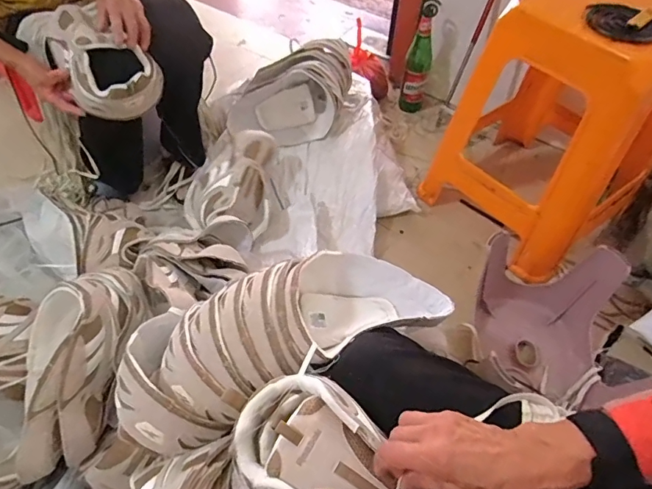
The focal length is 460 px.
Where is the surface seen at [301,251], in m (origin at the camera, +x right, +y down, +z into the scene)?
(-0.054, 0.016, 0.961)

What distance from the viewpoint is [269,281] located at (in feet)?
1.865

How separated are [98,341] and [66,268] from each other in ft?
1.328

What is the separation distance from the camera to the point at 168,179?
1.114 m

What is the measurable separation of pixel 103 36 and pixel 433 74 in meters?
0.934

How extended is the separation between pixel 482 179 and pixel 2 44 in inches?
38.56

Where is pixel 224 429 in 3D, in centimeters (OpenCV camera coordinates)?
(-12.7, 23.0, 55.2)

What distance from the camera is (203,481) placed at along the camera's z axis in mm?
497

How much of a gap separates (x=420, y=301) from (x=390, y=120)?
879 millimetres

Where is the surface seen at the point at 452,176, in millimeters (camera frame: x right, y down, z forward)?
(291, -154, 1076)

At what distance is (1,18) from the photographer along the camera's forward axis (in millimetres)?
926

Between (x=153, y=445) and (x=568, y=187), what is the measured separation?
2.771ft

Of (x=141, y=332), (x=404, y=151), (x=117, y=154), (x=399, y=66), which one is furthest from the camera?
(x=399, y=66)

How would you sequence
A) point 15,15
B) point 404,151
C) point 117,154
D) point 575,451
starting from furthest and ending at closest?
point 404,151, point 117,154, point 15,15, point 575,451

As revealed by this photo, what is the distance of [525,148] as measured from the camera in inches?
54.37

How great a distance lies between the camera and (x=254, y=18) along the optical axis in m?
1.988

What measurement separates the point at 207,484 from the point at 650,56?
902mm

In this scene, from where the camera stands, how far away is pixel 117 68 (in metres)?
0.813

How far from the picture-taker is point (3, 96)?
1504 millimetres

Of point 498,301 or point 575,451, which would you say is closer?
point 575,451

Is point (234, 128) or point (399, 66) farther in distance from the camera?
point (399, 66)

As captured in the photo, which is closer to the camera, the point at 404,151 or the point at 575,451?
the point at 575,451

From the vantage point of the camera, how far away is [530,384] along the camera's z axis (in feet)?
2.768
